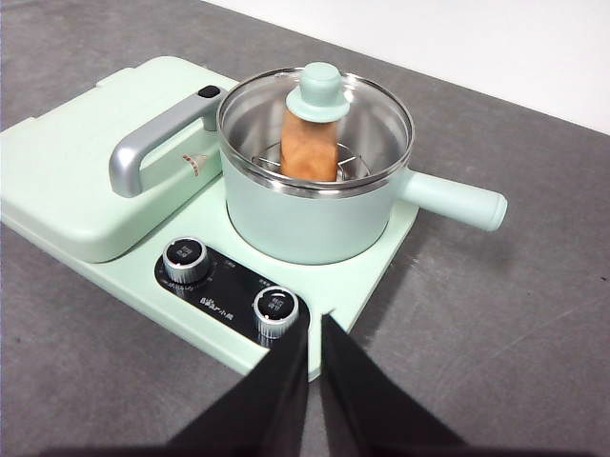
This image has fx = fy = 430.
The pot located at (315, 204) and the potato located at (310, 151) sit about 6 centimeters from each other.
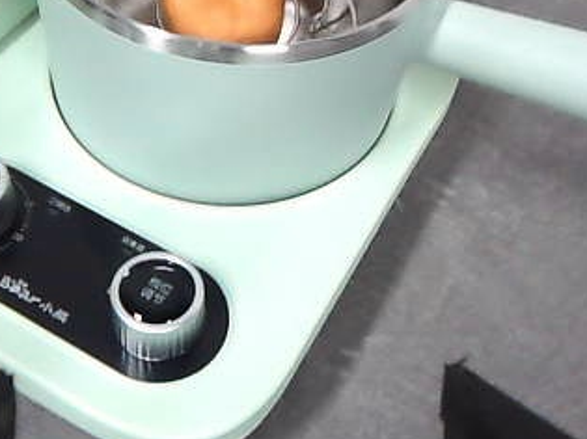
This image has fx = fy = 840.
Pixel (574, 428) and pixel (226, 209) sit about 17 centimeters from each other.
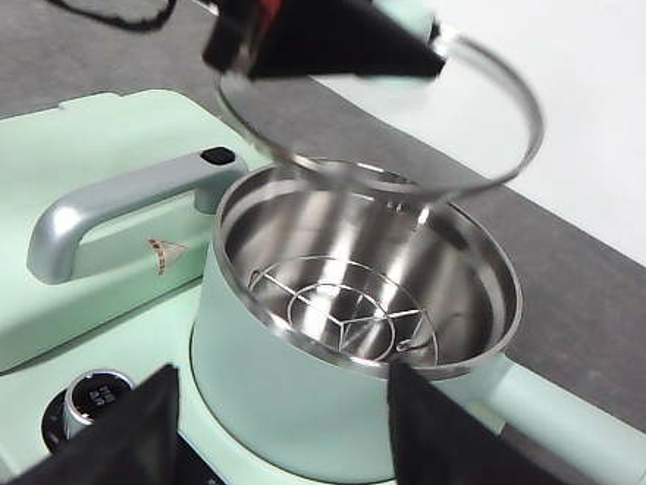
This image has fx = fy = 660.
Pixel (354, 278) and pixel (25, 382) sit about 18 centimeters from each other.
